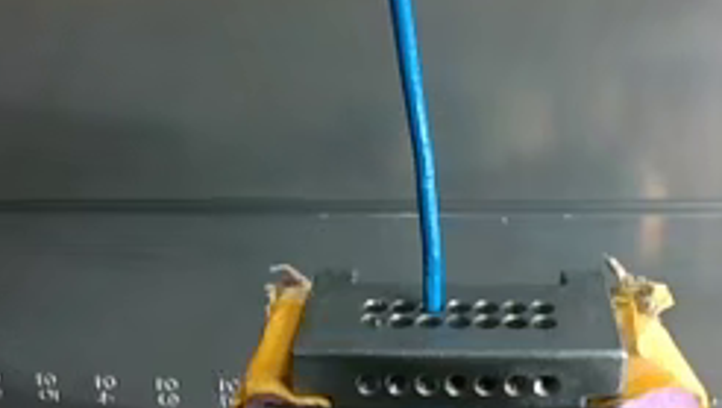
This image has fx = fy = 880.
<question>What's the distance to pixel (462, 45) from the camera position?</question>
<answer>8.9 inches</answer>
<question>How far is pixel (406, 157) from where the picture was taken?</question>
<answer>9.3 inches</answer>
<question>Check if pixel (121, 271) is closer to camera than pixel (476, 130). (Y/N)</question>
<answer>N</answer>
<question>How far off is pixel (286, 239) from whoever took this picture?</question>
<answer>9.8 inches</answer>
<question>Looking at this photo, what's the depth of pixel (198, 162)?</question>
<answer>10.0 inches</answer>
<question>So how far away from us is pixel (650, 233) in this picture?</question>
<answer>8.6 inches</answer>
